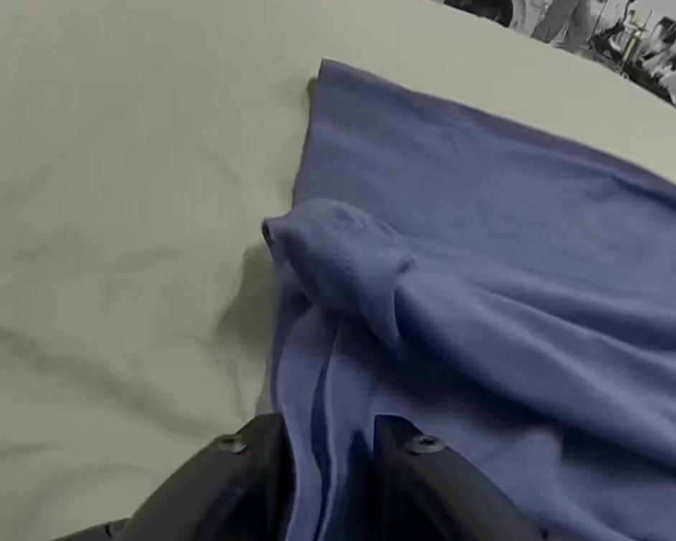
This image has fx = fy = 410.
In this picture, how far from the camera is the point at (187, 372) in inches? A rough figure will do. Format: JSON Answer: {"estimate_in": 4}
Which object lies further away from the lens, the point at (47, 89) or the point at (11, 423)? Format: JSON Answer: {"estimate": "point at (47, 89)"}
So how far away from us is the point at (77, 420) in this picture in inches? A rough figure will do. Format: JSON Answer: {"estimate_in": 4}
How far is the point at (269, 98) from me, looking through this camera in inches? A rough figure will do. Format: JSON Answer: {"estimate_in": 9}
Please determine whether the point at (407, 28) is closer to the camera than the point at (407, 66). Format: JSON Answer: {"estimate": false}
